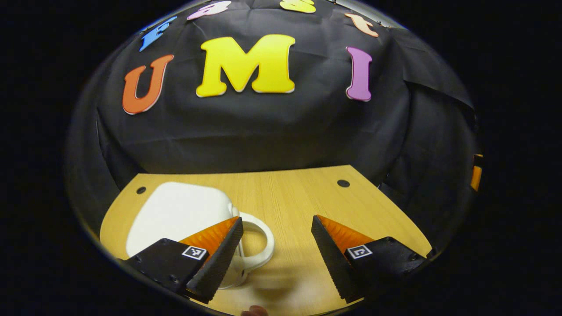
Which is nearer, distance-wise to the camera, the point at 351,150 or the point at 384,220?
the point at 384,220

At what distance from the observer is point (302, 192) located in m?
0.483

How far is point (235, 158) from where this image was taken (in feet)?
1.697

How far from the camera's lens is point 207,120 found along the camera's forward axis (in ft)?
1.372

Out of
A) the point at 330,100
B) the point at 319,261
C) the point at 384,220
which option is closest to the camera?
the point at 319,261

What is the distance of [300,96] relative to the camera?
0.437 m

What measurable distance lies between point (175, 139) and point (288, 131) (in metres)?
0.439

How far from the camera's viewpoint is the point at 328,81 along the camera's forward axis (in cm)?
41.4

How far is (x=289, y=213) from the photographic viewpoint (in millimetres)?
389

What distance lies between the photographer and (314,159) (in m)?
0.590

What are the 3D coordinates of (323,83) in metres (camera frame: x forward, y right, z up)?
(0.417, 0.154, 0.311)

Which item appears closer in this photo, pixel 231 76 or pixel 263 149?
pixel 231 76

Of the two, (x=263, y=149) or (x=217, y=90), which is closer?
(x=217, y=90)

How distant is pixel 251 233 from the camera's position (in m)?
0.311

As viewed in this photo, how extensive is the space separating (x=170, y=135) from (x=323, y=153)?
0.642 m

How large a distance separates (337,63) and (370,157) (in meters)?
0.574

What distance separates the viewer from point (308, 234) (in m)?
0.320

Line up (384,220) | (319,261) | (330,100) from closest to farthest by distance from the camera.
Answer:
(319,261)
(384,220)
(330,100)

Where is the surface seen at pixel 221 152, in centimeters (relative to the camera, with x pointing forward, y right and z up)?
(49.3, -22.2, 3.0)

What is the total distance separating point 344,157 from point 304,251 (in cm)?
51.0

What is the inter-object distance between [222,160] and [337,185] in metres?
0.469

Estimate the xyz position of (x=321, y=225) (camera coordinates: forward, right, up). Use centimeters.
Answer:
(11.3, 3.9, -7.0)

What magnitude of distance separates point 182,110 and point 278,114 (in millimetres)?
352
